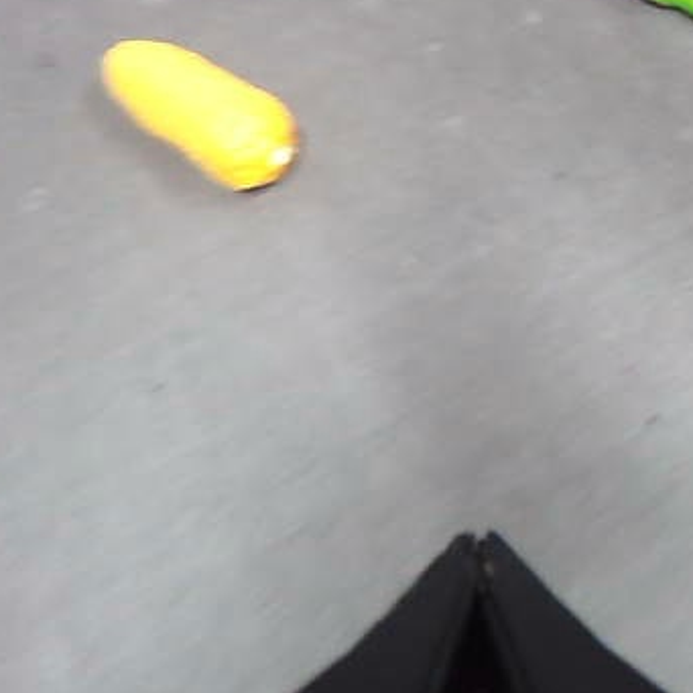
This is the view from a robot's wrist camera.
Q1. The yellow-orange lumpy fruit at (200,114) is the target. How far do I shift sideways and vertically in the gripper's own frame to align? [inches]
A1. Left: 5.4 in, then up: 1.3 in.

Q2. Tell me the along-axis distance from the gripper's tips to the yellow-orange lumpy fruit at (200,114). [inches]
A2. 14.4 in.

